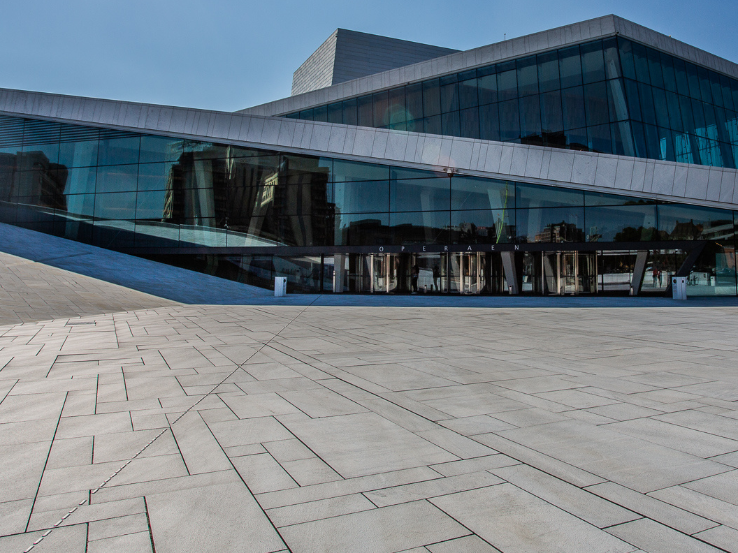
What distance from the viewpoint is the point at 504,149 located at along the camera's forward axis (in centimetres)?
2282

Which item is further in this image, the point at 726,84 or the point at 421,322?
the point at 726,84

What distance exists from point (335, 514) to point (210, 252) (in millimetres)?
27697

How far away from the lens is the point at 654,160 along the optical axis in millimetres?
19575

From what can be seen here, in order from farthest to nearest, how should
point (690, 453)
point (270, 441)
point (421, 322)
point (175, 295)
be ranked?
point (175, 295), point (421, 322), point (270, 441), point (690, 453)

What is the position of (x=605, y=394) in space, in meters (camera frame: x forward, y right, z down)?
(5.18, 2.35, 1.17)

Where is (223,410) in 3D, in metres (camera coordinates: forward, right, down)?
(5.23, -1.21, 1.17)

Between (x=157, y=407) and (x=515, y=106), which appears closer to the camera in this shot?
(x=157, y=407)

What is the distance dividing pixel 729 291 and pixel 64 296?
74.3 ft

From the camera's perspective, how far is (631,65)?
23.6 metres

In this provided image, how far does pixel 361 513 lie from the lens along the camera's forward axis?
289 cm

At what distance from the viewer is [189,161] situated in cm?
2938

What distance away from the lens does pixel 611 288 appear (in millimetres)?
21813

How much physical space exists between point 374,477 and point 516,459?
0.92 m

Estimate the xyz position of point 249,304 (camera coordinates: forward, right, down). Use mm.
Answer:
(21128, -4062, 967)

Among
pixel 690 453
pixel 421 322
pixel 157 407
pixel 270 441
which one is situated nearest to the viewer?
pixel 690 453

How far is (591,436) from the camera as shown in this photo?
154 inches

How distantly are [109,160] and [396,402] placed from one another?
2888cm

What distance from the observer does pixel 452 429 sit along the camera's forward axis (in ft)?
14.1

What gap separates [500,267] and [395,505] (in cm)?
2205

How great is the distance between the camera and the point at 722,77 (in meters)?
27.6

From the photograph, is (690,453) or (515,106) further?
(515,106)

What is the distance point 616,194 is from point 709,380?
677 inches
